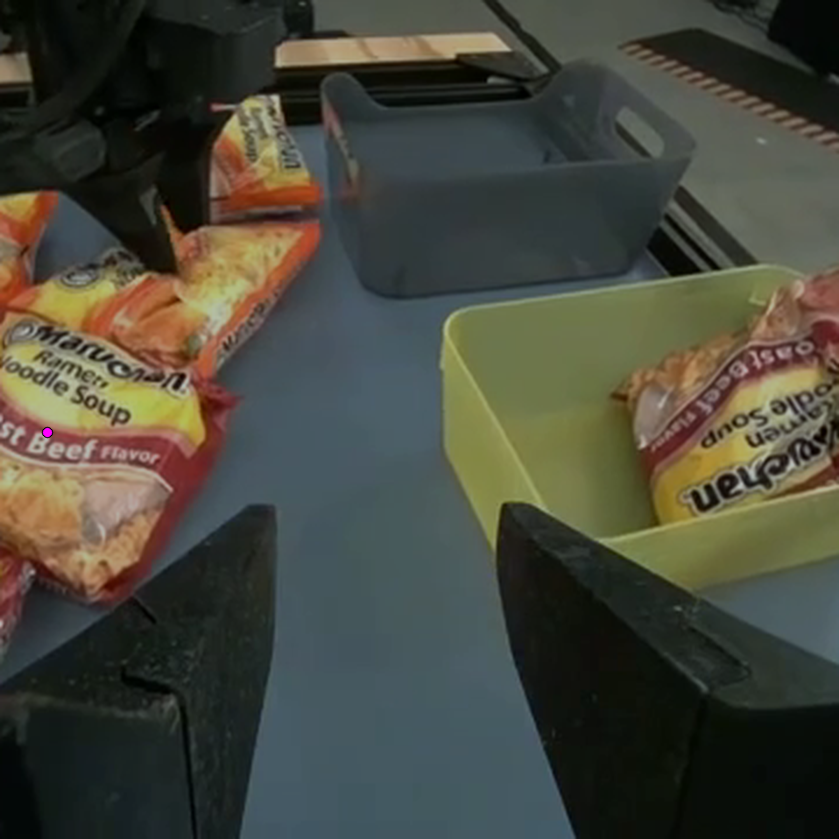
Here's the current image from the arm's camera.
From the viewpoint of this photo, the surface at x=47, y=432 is 30 cm away.
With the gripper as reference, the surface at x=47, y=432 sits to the left.
